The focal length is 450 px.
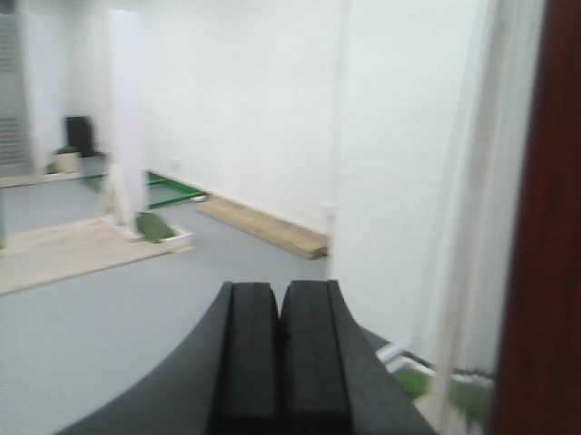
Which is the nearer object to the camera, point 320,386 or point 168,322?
point 320,386

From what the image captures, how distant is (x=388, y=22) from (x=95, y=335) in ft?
5.97

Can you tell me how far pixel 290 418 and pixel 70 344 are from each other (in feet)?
7.11

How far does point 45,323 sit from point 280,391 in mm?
2355

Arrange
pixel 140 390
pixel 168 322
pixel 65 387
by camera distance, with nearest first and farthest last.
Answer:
pixel 140 390, pixel 65 387, pixel 168 322

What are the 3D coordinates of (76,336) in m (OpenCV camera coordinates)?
(-0.896, 0.617, 2.014)

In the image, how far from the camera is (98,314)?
2.19 metres

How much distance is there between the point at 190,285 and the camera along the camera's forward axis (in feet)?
8.12

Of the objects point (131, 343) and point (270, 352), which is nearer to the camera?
point (270, 352)

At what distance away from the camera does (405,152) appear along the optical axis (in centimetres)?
183.6

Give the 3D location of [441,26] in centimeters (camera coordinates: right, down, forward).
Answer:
(58.2, -61.4, 162.5)

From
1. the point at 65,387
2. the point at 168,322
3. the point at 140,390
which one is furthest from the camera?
the point at 168,322

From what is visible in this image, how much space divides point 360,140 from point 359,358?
6.371 feet

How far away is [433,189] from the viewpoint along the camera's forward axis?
69.84 inches

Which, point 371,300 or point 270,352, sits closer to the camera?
point 270,352

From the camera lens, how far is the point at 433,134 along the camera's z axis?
173.0 cm

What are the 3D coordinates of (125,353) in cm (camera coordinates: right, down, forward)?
(-63.9, 65.3, 189.1)

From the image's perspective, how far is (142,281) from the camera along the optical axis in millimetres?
2498

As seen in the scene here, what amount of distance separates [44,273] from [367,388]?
2.85 metres

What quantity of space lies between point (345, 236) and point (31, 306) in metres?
1.58

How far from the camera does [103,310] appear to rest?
222.4 centimetres

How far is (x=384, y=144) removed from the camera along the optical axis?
6.221ft

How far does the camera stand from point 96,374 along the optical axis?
69.56 inches
